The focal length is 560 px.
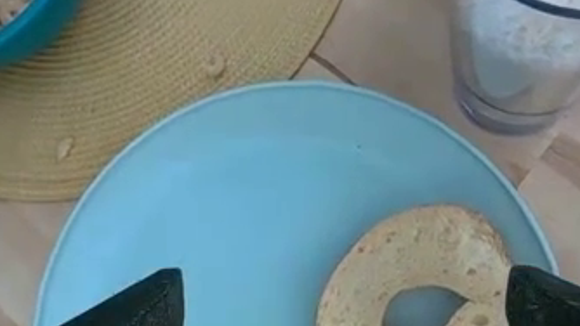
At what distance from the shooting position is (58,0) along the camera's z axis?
29.9 centimetres

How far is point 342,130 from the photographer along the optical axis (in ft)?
1.01

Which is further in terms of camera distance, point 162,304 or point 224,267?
point 224,267

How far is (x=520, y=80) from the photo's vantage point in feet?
0.69

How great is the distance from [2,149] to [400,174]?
0.784 ft

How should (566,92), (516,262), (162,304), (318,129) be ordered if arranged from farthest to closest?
(318,129), (516,262), (566,92), (162,304)

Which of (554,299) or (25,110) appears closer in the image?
(554,299)

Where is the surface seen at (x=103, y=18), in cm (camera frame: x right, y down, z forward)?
(-11.4, -8.9, 35.8)

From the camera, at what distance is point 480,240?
261 millimetres

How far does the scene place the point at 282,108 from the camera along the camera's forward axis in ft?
1.02

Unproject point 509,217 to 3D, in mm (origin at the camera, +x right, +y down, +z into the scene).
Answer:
(108, 27, 273)

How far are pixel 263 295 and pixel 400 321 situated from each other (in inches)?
2.91

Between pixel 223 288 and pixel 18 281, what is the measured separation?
0.406 feet

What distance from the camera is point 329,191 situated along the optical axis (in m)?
0.30

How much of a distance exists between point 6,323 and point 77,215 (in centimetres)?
7.9

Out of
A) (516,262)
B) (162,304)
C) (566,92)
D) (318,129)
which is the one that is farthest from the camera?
(318,129)

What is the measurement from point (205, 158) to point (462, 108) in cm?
14.1

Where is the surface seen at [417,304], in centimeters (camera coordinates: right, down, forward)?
(6.2, 6.8, 26.8)

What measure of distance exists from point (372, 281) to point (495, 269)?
0.187ft

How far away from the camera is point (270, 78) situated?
0.33 meters

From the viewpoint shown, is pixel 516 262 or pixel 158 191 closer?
pixel 516 262

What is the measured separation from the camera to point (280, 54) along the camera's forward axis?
32.9 cm

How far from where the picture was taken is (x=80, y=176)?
0.33 m
